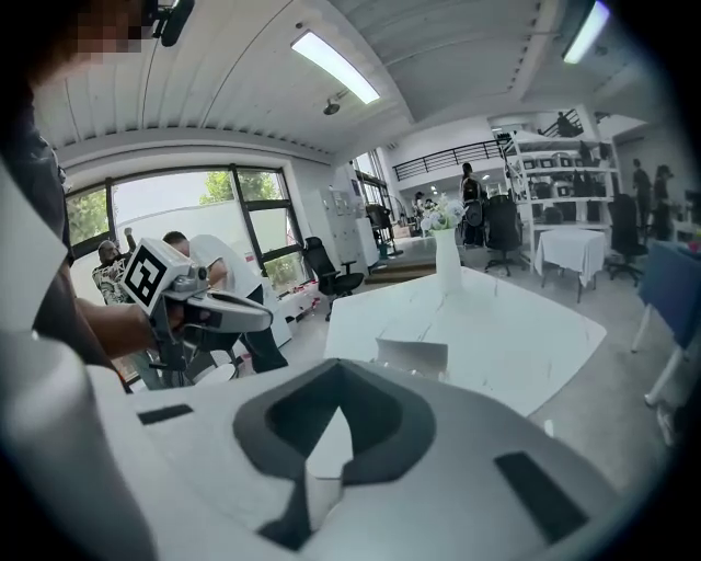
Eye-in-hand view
Is the point at (290, 181) nearer the camera than the point at (238, 178), or is it the reverse?
Answer: point at (238, 178)
the point at (275, 311) further from lens than the case at pixel (412, 355)
Answer: yes
Measure the straight-line distance from the point at (364, 262) to the case at pixel (412, 355). [cm] Leave out the unit.
Answer: 300
How far into the scene is the point at (268, 167), counting from the camera, in cm? Leave out the unit.
Answer: 243
I'd like the distance from the camera to the point at (364, 262). [cm] Leave out the unit.
Answer: 326
How far is the point at (313, 149) from the point at (296, 247), in cm? Leave out the unit.
Answer: 203
Check: the point at (313, 149) nearer than 200 centimetres to camera?
Answer: no
